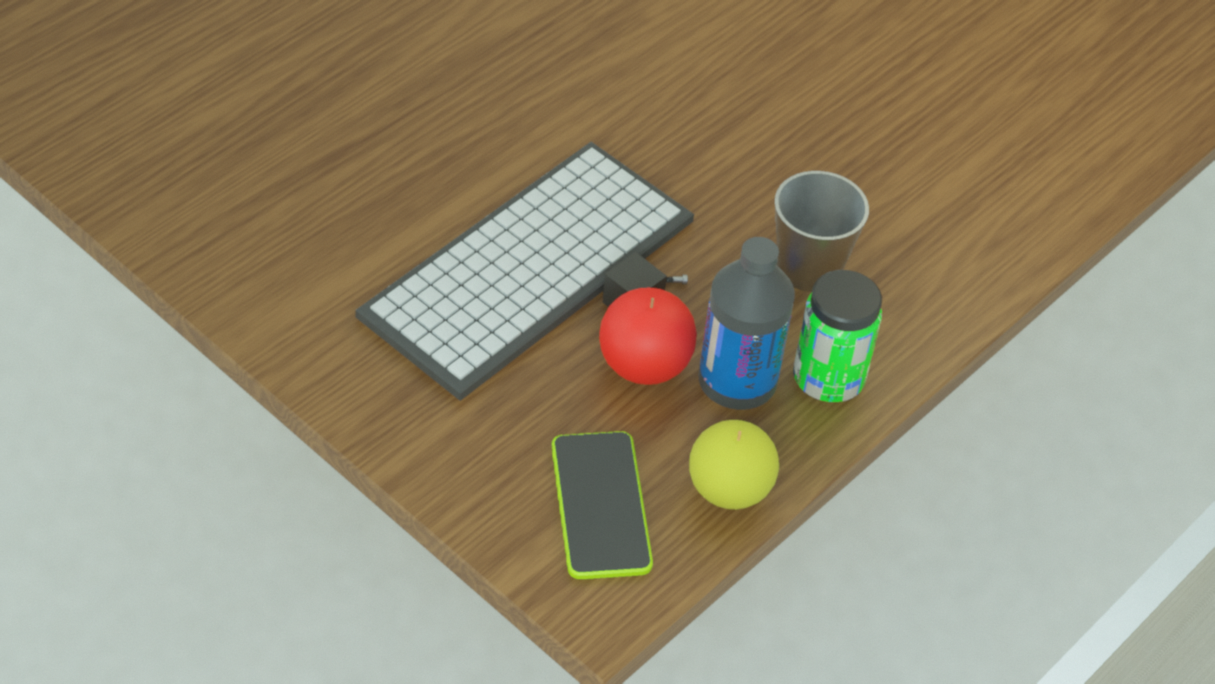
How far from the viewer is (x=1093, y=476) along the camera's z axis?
8.536ft

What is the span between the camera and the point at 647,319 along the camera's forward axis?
1795mm

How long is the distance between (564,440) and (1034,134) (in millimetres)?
604

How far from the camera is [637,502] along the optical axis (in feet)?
5.763

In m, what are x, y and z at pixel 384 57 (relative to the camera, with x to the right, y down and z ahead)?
(-0.217, -0.277, 2.089)

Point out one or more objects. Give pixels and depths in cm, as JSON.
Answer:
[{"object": "phone", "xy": [601, 505], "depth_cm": 175.2}, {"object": "keyboard", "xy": [522, 269], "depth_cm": 190.0}]

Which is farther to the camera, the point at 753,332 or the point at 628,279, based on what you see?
the point at 628,279

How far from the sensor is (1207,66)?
2.157m

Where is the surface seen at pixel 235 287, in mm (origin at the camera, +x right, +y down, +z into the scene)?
(-328, -48, 1888)

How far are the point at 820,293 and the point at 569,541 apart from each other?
0.963 ft

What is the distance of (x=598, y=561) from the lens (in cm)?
171.7

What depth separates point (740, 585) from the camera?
8.098 ft

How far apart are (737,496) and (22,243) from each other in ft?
4.401

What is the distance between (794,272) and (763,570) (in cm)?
65.9

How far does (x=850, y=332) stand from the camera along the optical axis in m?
1.775

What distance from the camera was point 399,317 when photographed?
1.856 metres

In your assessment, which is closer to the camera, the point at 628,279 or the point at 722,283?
the point at 722,283

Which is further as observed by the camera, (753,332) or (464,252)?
(464,252)
